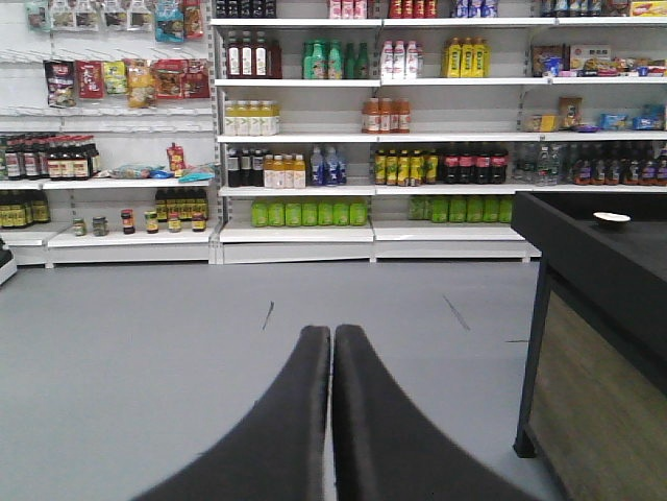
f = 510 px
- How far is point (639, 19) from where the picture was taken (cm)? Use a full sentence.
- From where the picture was taken, point (639, 19) is about 276.8 cm away.
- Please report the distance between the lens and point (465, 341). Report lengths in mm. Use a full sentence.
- The depth of point (465, 341) is 2131 mm.
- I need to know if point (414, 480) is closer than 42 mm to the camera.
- no
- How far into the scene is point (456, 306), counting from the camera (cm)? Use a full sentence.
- Point (456, 306) has a depth from the camera of 246.8 cm.
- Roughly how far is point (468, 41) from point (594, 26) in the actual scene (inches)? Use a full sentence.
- The direct distance between point (468, 41) and point (594, 26) works out to 30.4 in.
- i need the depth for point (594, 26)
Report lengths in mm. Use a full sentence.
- From the viewpoint of this photo, point (594, 26) is 2976 mm away.
